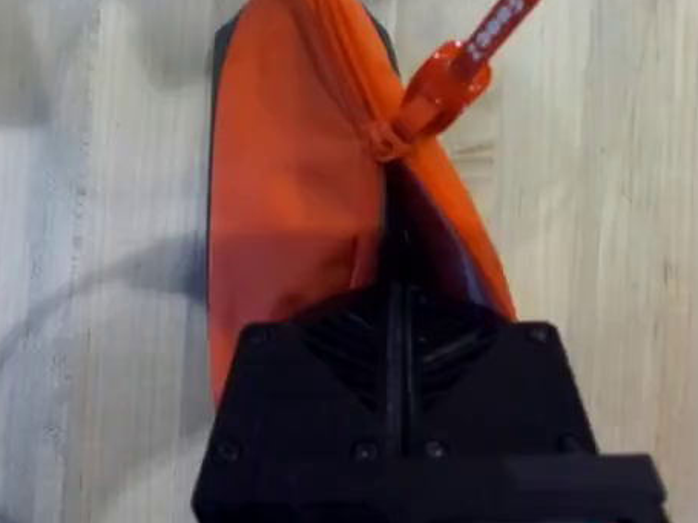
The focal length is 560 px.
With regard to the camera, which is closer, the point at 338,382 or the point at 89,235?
the point at 338,382

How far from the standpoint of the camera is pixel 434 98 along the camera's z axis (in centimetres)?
17.2

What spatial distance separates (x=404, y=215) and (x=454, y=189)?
0.78 inches

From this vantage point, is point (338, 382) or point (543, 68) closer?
point (338, 382)

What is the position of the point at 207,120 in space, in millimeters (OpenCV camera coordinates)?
(-62, -63, 253)

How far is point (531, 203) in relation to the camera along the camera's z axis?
27.2 cm

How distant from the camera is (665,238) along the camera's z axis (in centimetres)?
28.2

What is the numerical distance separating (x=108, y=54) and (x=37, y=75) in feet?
0.097

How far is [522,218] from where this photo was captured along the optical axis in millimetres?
272

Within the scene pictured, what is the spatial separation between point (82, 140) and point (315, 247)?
0.122m

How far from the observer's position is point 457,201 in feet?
0.593

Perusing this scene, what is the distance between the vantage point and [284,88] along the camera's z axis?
0.655ft

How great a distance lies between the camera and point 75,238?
0.248 m

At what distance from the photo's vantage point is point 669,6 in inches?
10.93

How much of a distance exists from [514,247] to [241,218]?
137 millimetres

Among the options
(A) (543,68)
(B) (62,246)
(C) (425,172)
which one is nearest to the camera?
(C) (425,172)

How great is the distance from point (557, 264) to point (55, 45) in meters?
0.248

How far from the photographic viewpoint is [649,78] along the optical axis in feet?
0.911

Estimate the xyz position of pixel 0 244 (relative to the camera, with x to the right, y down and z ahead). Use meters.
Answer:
(-0.144, -0.007, 0.245)

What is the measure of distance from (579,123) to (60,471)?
28.8cm

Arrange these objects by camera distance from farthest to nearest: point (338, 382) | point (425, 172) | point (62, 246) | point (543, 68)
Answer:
point (543, 68)
point (62, 246)
point (425, 172)
point (338, 382)

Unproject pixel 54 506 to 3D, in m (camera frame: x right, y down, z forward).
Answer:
(-0.125, 0.105, 0.251)

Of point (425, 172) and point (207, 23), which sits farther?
point (207, 23)
